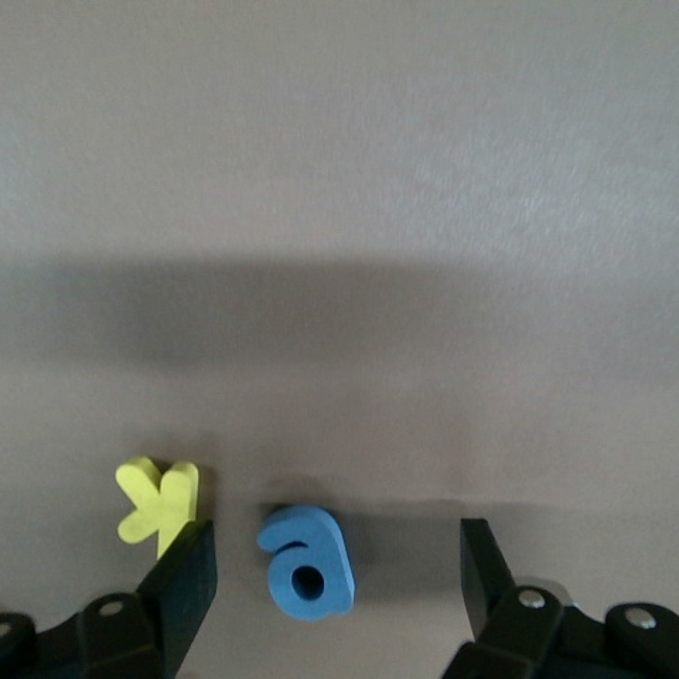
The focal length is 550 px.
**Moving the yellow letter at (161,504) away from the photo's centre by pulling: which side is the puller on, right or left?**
Left.

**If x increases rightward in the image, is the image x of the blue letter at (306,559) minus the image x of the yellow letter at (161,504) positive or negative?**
Positive.

